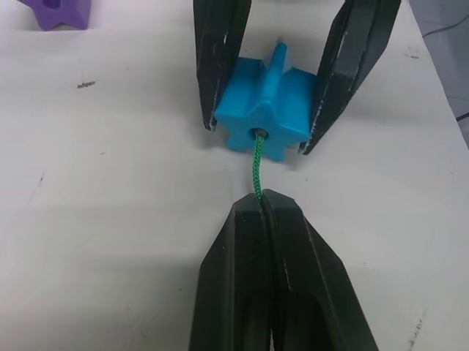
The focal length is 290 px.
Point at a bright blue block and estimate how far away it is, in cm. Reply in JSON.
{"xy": [267, 102], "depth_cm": 8.7}
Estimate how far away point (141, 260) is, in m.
0.09
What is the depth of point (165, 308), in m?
0.09
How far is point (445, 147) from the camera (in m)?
0.12
